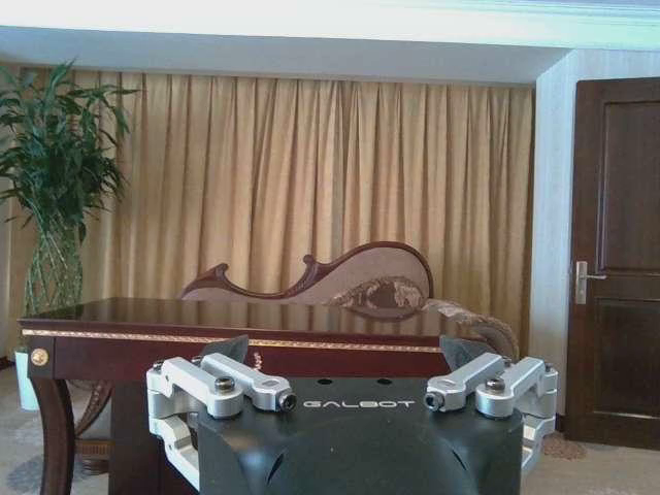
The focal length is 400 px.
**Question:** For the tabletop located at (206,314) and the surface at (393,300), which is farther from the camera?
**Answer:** The surface at (393,300).

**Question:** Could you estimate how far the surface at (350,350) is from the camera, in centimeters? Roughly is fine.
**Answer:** Approximately 101 cm.

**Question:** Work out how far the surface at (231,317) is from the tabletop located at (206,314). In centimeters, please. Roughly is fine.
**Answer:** Approximately 8 cm.

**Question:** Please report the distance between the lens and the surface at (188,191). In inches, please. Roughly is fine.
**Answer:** Approximately 124 in.

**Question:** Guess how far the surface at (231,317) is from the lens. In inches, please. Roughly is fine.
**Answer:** Approximately 46 in.

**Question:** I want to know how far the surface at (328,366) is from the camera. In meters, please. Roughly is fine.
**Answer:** Approximately 1.01 m.

